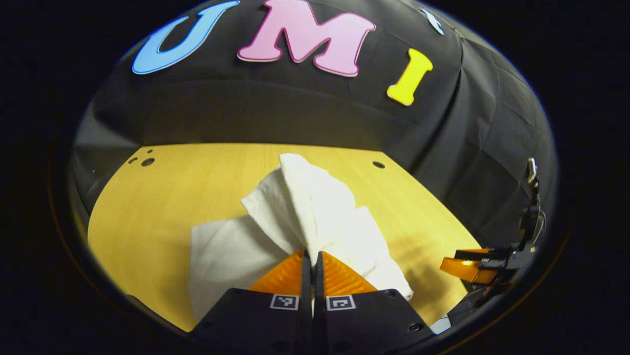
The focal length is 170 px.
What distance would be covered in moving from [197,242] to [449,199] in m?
1.098

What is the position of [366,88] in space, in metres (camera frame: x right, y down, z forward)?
(0.174, -0.338, 0.453)

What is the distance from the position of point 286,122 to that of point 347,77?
0.847 feet

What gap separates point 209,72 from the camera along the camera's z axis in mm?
274

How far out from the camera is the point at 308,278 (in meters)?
0.083

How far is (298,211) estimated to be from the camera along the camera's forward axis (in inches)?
5.38

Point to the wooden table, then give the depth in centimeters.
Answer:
[182,187], 28.8 centimeters

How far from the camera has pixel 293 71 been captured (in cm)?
35.7

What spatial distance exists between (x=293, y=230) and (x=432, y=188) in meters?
0.993

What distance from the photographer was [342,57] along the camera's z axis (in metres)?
0.345

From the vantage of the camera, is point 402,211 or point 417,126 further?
point 417,126

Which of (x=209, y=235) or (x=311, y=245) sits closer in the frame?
(x=311, y=245)

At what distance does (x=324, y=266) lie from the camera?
10.1 cm

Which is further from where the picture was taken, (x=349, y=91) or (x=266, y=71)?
(x=349, y=91)

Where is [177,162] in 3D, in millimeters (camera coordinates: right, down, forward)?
(-413, -54, 360)

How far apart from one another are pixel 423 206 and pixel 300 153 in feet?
1.535

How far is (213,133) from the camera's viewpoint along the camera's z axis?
0.458 m

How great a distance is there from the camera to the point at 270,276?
0.083 meters
